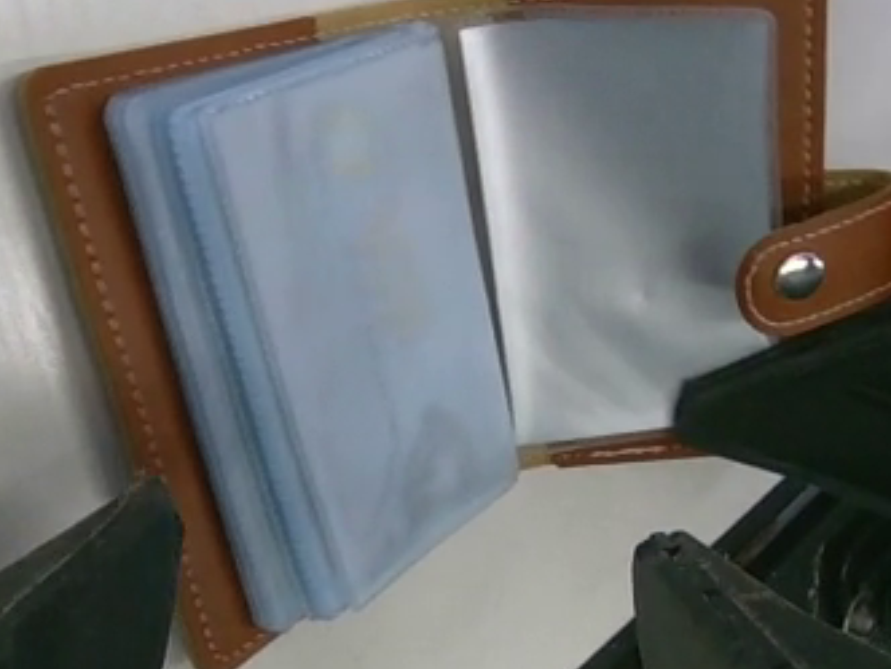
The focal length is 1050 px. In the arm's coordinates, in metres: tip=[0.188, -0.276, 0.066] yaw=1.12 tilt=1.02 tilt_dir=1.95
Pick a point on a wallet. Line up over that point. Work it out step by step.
Wallet: pixel (406, 251)
Going straight down, the gripper lands at: (235, 506)
Error right in the picture ≈ 0.038 m
Error up in the picture ≈ 0.042 m
Picture right, in the arm's axes = (cos(yaw), sin(yaw)) = (cos(1.12), sin(1.12)) = (0.436, 0.900)
Picture up, in the arm's axes = (-sin(yaw), cos(yaw)) = (-0.900, 0.436)
Move = error right × picture right + error up × picture up = 0.038 × (0.436, 0.900) + 0.042 × (-0.900, 0.436) = (-0.021, 0.053) m
New position = tip + move = (0.188, -0.276) + (-0.021, 0.053) = (0.167, -0.223) m
Distance to move = √((-0.021)² + 0.053²) = 0.057 m
Lined up before moving (within 0.02 m)? 0.057 ≥ 0.02, so no
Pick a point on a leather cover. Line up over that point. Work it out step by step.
Leather cover: pixel (844, 221)
Going straight down, the gripper lands at: (235, 506)
Error right in the picture ≈ 0.092 m
Error up in the picture ≈ 0.047 m
Picture right, in the arm's axes = (cos(yaw), sin(yaw)) = (cos(1.12), sin(1.12)) = (0.436, 0.900)
Picture up, in the arm's axes = (-sin(yaw), cos(yaw)) = (-0.900, 0.436)
Move = error right × picture right + error up × picture up = 0.092 × (0.436, 0.900) + 0.047 × (-0.900, 0.436) = (-0.002, 0.103) m
New position = tip + move = (0.188, -0.276) + (-0.002, 0.103) = (0.186, -0.173) m
Distance to move = √((-0.002)² + 0.103²) = 0.103 m
Lined up before moving (within 0.02 m)? 0.103 ≥ 0.02, so no
